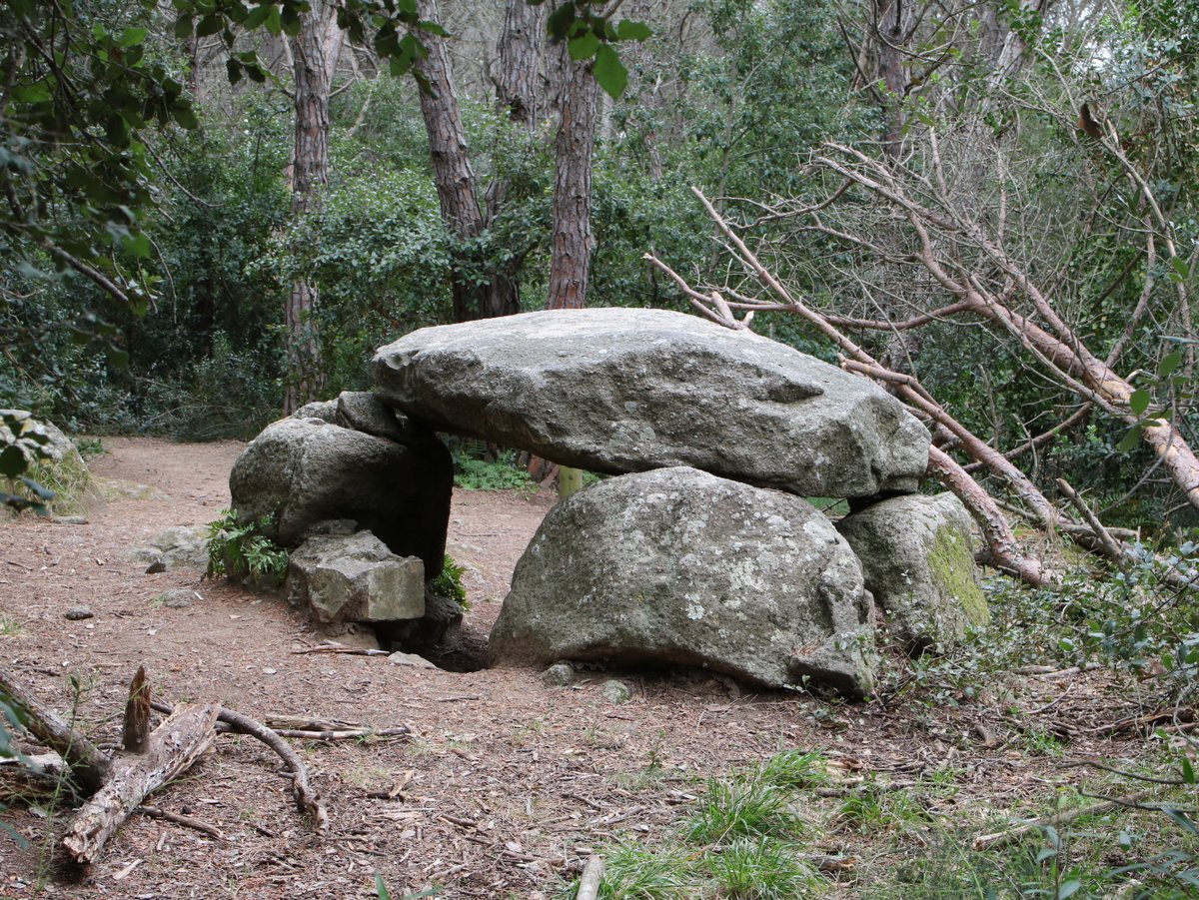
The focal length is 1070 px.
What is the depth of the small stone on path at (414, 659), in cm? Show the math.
Opposite edges: (388, 659), (435, 665)
Actual size ≈ 23.6 cm
Apparent size = sqrt((435 - 388)^2 + (665 - 659)^2) = 47 px
Distance from the camera = focal length * actual size / apparent size = 1070 * 23.6 / 47 = 537.3 cm
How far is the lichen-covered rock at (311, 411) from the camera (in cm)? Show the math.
Opposite edges: (292, 413), (335, 416)
Actual size ≈ 27.8 cm
Apparent size = sqrt((335 - 292)^2 + (416 - 413)^2) = 43 px
Distance from the camera = focal length * actual size / apparent size = 1070 * 27.8 / 43 = 691.8 cm
